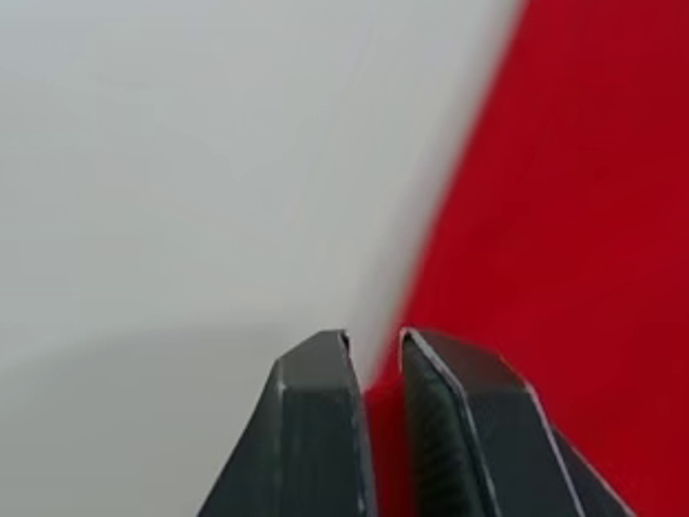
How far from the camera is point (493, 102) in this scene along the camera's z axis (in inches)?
5.21

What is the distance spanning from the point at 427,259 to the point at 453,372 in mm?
40

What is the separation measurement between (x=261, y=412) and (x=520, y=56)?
8.4 centimetres

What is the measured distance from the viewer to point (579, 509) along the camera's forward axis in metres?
0.066

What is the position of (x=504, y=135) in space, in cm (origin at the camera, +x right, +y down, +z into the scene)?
(2.3, -1.8, 13.0)

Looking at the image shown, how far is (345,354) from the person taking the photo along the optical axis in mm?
83

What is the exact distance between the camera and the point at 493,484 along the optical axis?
6.7 cm

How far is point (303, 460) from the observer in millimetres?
67

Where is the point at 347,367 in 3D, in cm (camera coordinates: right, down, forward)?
(0.0, 1.0, 7.8)

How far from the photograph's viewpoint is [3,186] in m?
0.115

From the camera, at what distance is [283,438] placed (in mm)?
69

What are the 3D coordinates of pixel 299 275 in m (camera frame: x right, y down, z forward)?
(-0.006, 0.002, 0.114)

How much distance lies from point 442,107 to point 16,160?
0.061m

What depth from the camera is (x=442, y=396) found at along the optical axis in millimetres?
77

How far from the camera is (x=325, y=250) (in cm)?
11.6
